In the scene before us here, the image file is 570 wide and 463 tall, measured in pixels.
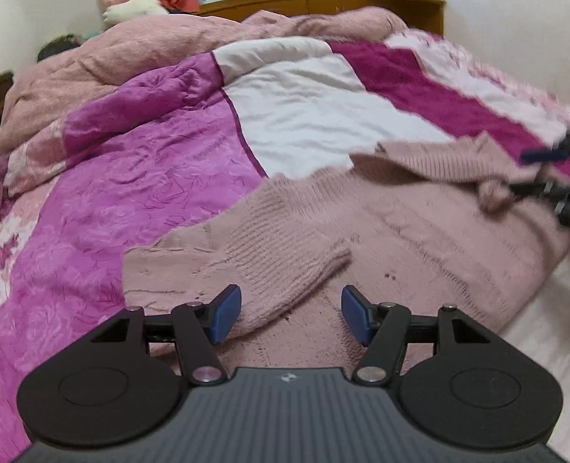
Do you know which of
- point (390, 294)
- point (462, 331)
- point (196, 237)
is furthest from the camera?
point (196, 237)

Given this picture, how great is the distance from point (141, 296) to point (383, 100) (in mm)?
509

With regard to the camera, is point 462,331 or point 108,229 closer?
point 462,331

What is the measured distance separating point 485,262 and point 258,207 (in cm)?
20.3

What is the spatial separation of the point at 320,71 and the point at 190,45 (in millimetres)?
380

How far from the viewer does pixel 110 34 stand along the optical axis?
1.993 feet

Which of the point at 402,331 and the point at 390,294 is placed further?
the point at 390,294

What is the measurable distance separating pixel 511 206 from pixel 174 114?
23.61 inches

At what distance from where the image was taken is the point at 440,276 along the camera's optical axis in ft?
0.546

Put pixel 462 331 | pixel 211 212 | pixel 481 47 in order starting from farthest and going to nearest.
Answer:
pixel 481 47, pixel 211 212, pixel 462 331

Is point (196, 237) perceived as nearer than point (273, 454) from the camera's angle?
No

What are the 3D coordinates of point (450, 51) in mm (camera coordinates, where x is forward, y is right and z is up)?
(616, 506, 552)

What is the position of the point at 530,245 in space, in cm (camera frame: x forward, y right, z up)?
(17.3, 21.4, -1.4)

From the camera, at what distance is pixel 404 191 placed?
0.244m

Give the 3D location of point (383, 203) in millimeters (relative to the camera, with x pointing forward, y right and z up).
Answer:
(238, 88, 25)

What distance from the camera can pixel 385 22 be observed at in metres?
0.705

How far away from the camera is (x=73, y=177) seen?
432mm

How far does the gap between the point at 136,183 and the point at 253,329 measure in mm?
329

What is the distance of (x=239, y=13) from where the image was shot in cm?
170.7

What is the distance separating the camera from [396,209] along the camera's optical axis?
0.742 ft

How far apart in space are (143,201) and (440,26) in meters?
2.336

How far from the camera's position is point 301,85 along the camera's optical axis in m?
0.505

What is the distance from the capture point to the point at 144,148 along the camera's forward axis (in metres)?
0.448
